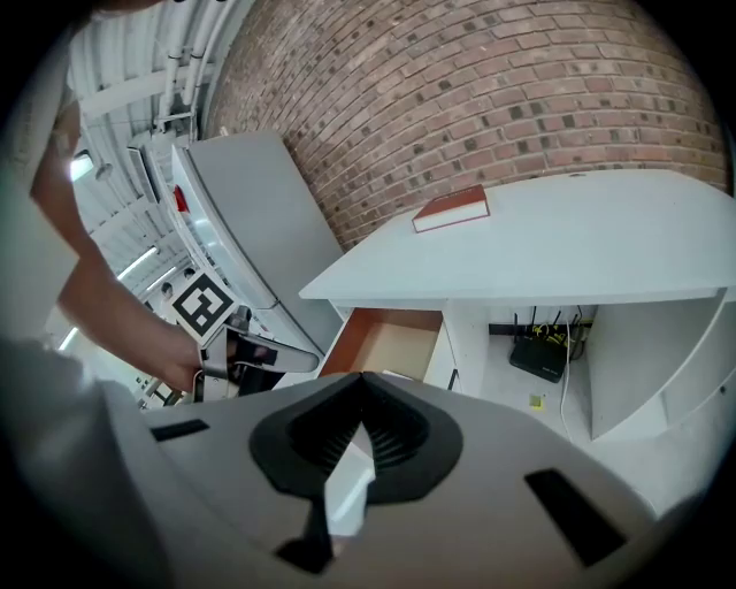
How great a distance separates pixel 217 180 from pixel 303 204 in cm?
43.8

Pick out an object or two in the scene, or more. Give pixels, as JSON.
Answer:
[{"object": "black router", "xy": [538, 354]}]

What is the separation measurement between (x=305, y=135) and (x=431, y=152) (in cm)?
69.1

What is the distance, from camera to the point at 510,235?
212 mm

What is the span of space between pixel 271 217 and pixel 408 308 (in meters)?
0.763

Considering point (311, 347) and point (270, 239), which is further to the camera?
point (311, 347)

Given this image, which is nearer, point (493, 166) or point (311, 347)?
point (493, 166)

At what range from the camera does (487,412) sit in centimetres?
5.5

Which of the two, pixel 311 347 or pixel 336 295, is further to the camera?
pixel 311 347

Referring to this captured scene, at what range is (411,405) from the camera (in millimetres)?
65

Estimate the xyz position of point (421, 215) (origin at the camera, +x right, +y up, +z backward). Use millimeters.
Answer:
(138, 182, -390)

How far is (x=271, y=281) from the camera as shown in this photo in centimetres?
73.3

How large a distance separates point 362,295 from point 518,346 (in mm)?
885

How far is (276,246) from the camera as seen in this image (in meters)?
0.753

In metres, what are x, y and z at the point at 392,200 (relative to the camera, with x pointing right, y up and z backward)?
(0.135, 0.425, -0.761)

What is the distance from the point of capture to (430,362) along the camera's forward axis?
0.291 m

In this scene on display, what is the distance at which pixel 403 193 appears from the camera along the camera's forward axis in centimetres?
71.5

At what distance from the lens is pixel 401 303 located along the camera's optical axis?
33.2 centimetres
